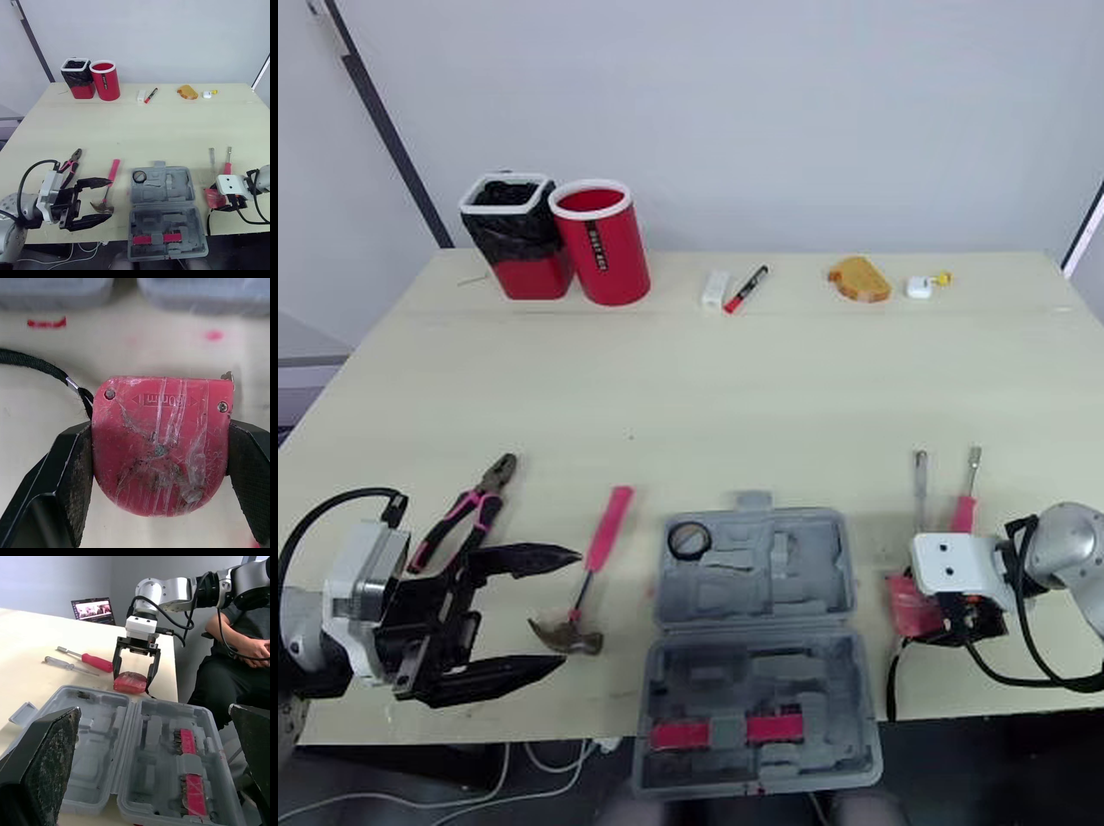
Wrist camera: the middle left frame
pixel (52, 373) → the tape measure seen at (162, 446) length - 0.06 m
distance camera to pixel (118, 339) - 0.10 m
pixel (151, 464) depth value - 0.09 m
